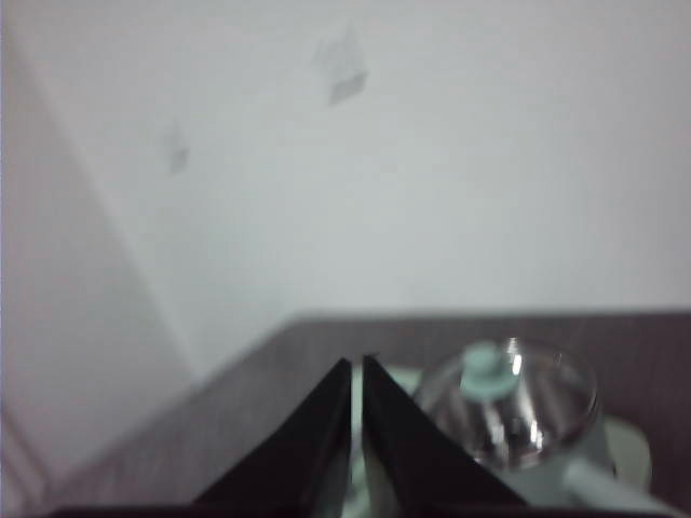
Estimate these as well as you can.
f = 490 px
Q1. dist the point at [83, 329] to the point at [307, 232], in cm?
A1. 72.3 cm

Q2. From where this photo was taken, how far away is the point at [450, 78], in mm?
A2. 741 mm

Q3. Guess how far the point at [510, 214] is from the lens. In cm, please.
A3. 78.5 cm

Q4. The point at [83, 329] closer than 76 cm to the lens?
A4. No

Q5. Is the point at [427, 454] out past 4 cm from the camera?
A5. Yes

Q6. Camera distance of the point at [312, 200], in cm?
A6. 99.0 cm

